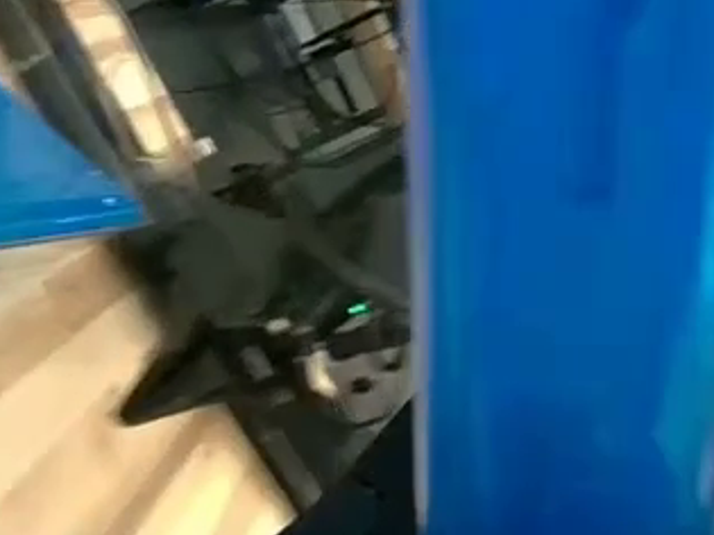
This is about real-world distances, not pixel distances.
### How distant is point (585, 21) from point (132, 524)? No need to be exact.
536 millimeters

### Which is closer: point (264, 48), point (78, 130)?
point (78, 130)

### How far does point (663, 239) lie from the point of view of this shot? No need to be exact.
49 millimeters

### Need to know if point (585, 21) is further from the camera than point (132, 524). Return a boolean.
false

